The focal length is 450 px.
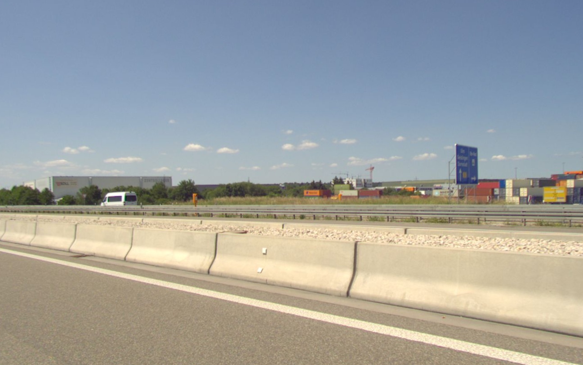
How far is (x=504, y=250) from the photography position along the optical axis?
18.8 ft

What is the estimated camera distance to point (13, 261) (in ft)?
38.9

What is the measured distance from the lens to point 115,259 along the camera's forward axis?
1180 centimetres

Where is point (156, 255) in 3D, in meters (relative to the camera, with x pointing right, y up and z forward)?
(-3.20, -1.70, 10.65)

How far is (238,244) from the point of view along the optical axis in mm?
8819

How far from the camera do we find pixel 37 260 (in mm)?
11965

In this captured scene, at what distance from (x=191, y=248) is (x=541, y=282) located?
7.00m

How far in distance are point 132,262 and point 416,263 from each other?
24.9 feet

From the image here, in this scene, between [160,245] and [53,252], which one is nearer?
[160,245]

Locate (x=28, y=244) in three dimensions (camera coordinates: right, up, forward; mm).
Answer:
(-9446, -2181, 16314)

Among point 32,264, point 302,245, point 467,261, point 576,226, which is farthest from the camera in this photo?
point 576,226

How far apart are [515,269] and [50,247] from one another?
47.1 feet

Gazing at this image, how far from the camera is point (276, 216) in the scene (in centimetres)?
3847

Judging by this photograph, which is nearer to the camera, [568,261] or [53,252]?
[568,261]

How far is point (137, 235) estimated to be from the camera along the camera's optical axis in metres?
11.5

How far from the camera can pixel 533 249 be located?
6.06 metres

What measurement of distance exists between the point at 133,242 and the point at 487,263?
8.88m

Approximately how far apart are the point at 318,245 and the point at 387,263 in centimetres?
137

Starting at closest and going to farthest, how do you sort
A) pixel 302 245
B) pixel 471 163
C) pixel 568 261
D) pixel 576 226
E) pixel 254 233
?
pixel 568 261 < pixel 302 245 < pixel 254 233 < pixel 576 226 < pixel 471 163

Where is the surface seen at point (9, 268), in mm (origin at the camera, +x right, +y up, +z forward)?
(-6575, -1948, 10567)

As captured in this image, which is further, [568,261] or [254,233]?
[254,233]

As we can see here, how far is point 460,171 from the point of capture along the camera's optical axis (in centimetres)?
3744

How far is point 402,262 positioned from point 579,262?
2197 millimetres
